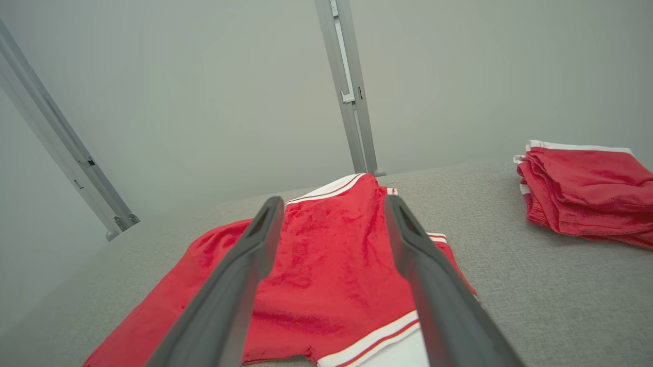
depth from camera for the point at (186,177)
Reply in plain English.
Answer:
The z-distance from the camera to the point at (186,177) is 922 millimeters.
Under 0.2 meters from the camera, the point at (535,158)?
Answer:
No
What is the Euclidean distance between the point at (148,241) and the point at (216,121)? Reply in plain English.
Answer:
Measured point to point, the point at (148,241) and the point at (216,121) are 427 millimeters apart.
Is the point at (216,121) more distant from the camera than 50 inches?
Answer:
No
